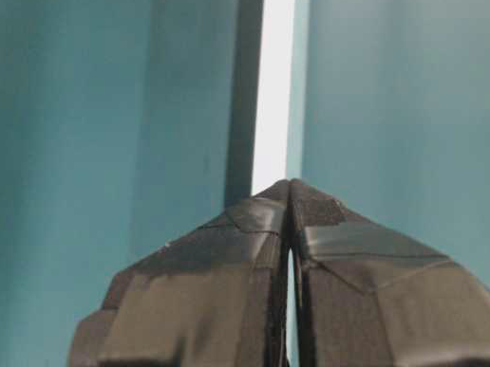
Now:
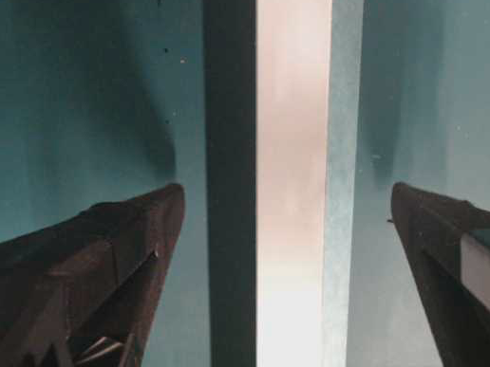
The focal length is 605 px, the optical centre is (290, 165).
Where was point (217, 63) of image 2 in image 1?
[231, 175]
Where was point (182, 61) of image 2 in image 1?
[214, 173]
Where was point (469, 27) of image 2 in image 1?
[352, 166]
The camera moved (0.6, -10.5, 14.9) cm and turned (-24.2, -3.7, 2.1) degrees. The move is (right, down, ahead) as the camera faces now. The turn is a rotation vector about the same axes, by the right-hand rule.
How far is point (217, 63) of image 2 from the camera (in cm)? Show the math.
In image 1: (231, 175)
Lens distortion: small
Corrected for the turn = (231, 175) rotated by (24.2, 3.7, -2.1) degrees = (263, -93)
Disparity in y = -93 − 63 = -156 px
Pixels from centre = -93 − 165 = -258 px
Depth = (focal length × move down − pixels from centre × move ahead) ÷ disparity = (605 × (-10.5) − (-258) × 14.9) ÷ (-156) = (-6352.5 − (-3844.2)) ÷ (-156) = -2508.3 ÷ (-156) = 16.1 cm
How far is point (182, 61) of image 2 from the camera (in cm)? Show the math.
In image 1: (214, 173)
Lens distortion: small
Corrected for the turn = (214, 173) rotated by (24.2, 3.7, -2.1) degrees = (244, -94)
Disparity in y = -94 − 61 = -155 px
Pixels from centre = -94 − 165 = -259 px
Depth = (focal length × move down − pixels from centre × move ahead) ÷ disparity = (605 × (-10.5) − (-259) × 14.9) ÷ (-155) = (-6352.5 − (-3859.1)) ÷ (-155) = -2493.4 ÷ (-155) = 16.1 cm
